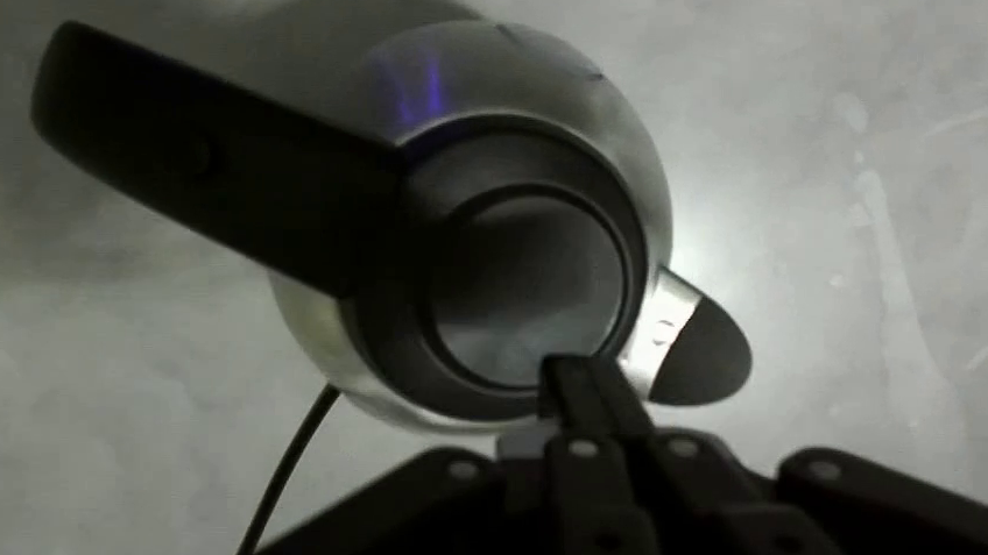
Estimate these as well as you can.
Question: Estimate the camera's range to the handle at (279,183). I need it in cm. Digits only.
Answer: 20.7

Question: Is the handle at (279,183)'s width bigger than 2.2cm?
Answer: Yep.

